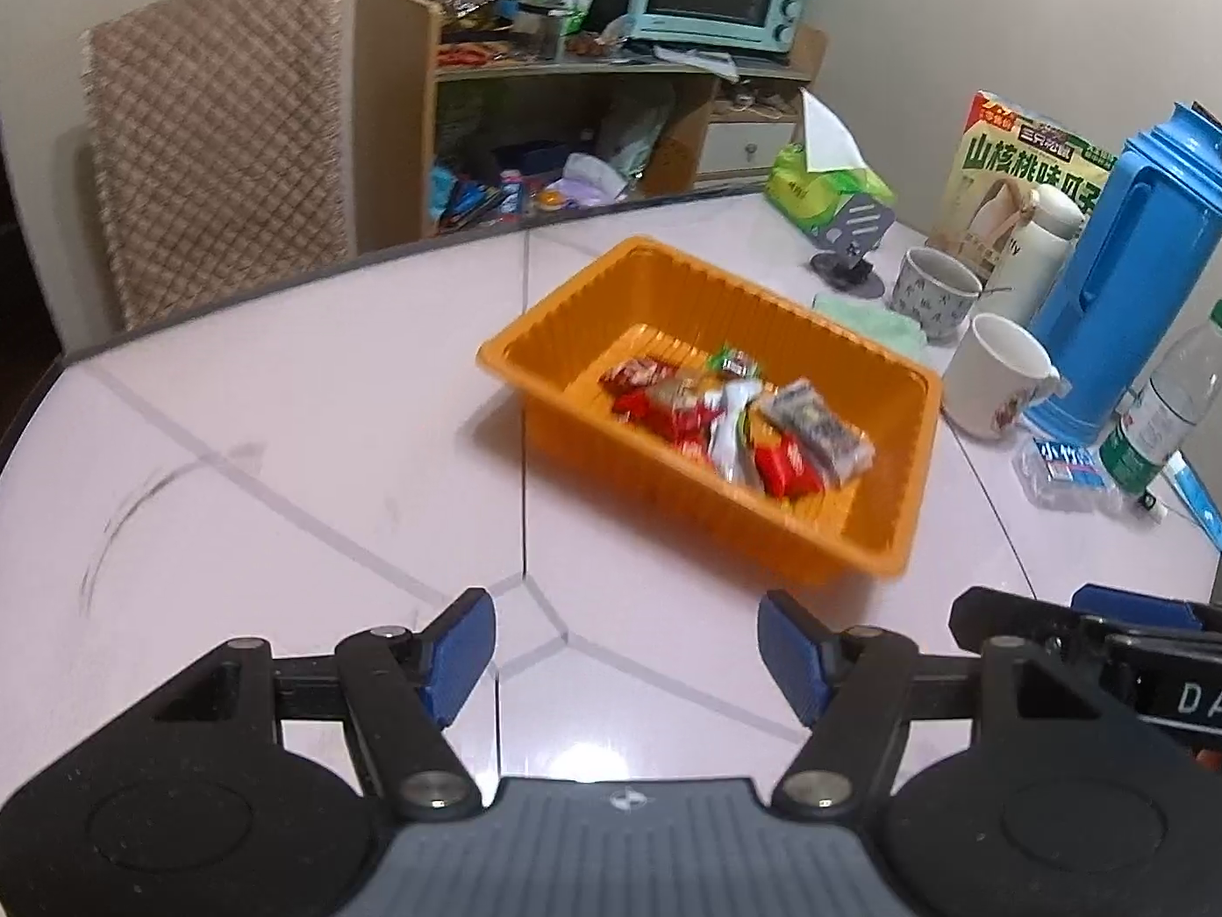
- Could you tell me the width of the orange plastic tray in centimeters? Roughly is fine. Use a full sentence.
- The real-world width of the orange plastic tray is close to 28 cm.
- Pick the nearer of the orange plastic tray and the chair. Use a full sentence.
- Weighing the orange plastic tray against the chair for camera distance, the nearer is the orange plastic tray.
